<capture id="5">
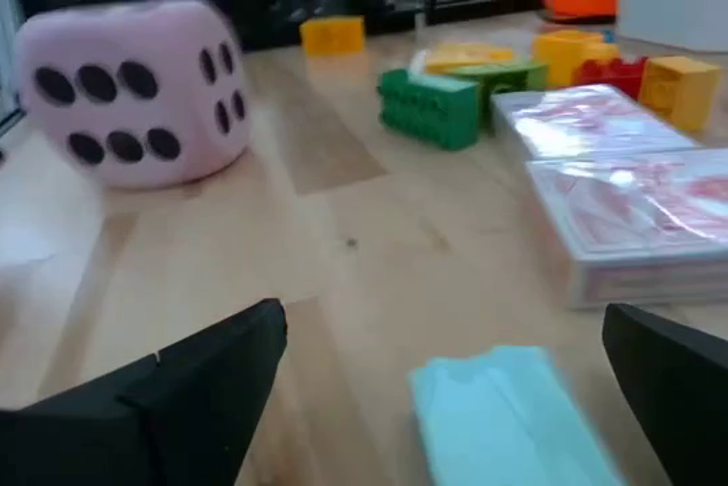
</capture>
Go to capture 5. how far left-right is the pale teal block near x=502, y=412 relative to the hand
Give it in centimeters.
1.1 centimeters to the right.

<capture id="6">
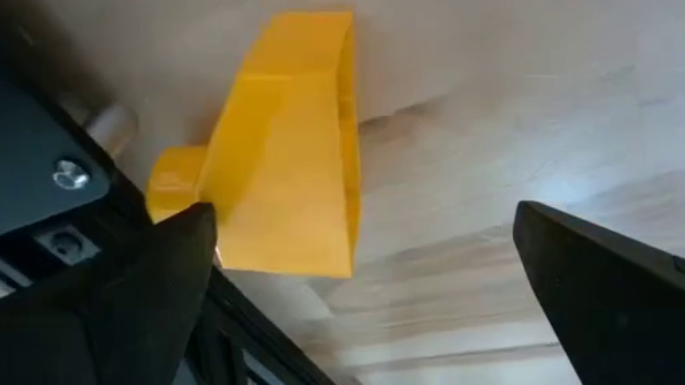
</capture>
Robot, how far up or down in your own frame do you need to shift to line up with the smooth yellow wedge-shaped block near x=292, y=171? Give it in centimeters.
1.8 centimeters up.

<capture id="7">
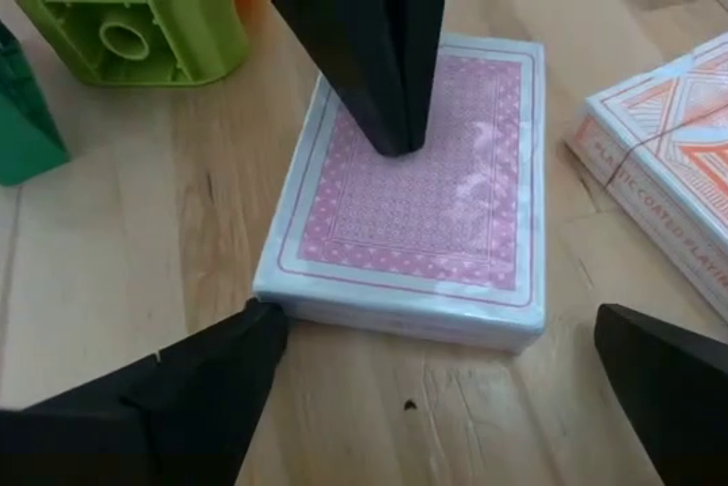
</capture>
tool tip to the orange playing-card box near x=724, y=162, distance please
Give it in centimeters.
8.5 centimeters.

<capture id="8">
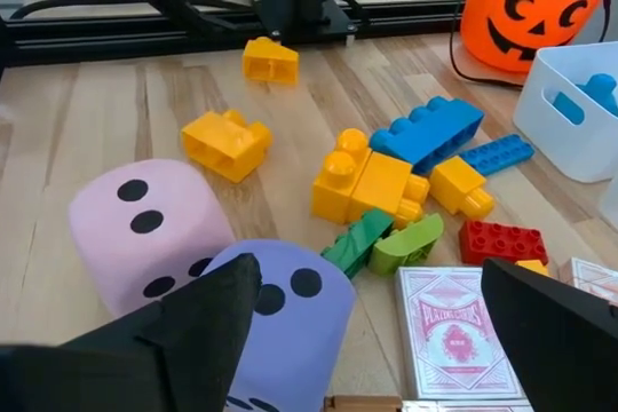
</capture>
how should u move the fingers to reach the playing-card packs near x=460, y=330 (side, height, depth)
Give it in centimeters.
7.3 centimeters to the right, 10.9 centimeters down and 11.0 centimeters forward.

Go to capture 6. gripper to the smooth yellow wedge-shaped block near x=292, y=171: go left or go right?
Left.

